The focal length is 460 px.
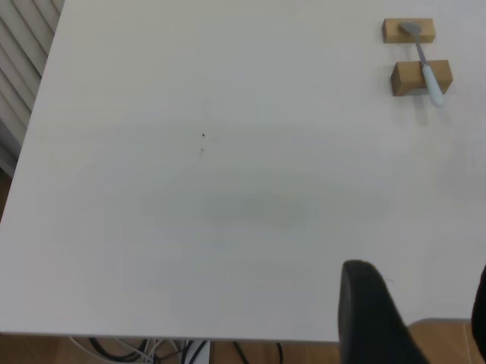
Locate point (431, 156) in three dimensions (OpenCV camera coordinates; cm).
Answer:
(20.9, -3.5, 53.3)

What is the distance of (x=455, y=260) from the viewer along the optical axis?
1.567ft

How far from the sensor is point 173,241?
0.50 metres

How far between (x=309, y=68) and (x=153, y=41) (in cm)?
21.2

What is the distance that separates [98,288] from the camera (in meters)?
0.48

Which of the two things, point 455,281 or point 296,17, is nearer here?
point 455,281

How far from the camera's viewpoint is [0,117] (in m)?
0.83

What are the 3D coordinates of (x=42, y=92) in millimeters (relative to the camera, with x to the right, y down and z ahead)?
(-262, -121, 598)

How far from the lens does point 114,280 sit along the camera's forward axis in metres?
0.48

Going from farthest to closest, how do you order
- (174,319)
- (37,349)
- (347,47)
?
1. (37,349)
2. (347,47)
3. (174,319)

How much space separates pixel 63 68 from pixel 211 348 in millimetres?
808

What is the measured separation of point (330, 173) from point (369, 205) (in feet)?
0.19

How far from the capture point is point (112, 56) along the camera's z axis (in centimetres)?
62.1

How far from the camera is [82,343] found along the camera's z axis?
3.954ft

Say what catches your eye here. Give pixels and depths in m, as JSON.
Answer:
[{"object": "blue spoon", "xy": [425, 64], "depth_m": 0.547}]

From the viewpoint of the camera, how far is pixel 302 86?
58.5cm

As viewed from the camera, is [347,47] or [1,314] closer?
[1,314]

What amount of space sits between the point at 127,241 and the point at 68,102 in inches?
8.35
